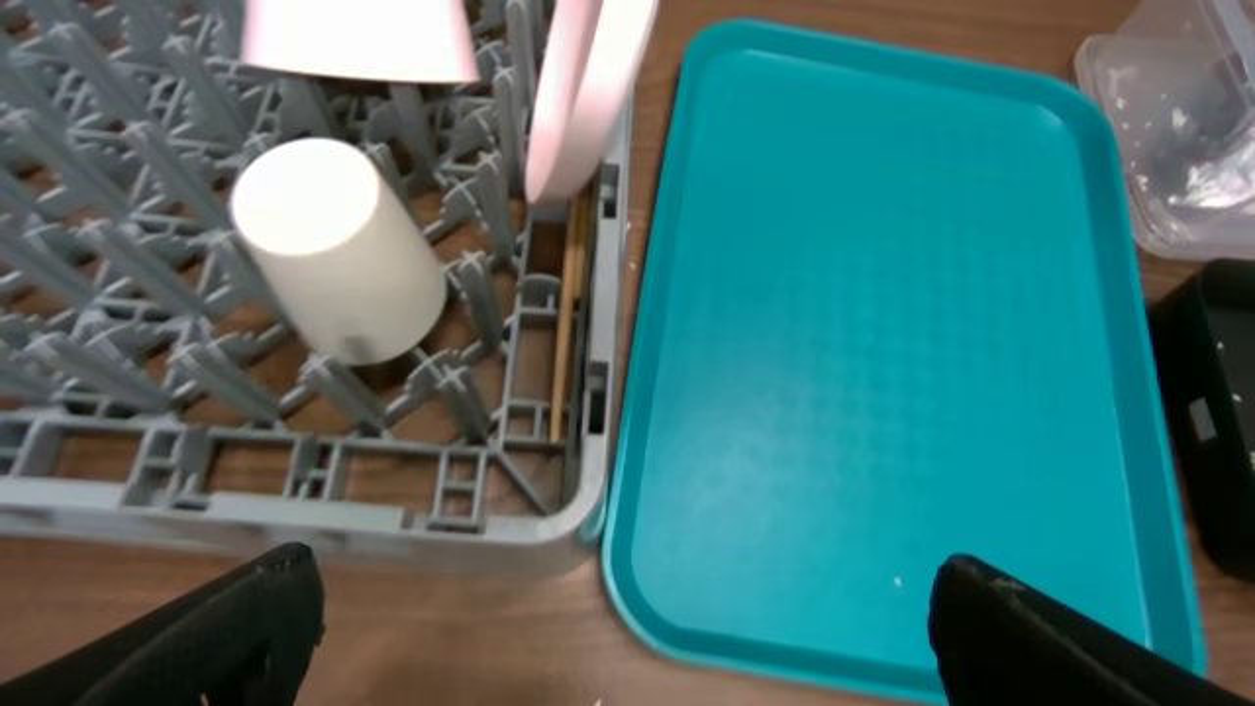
the cup width estimate = 6.2 cm.
the cup tip-to-tip length = 10.2 cm.
the cup depth from viewpoint = 24.3 cm.
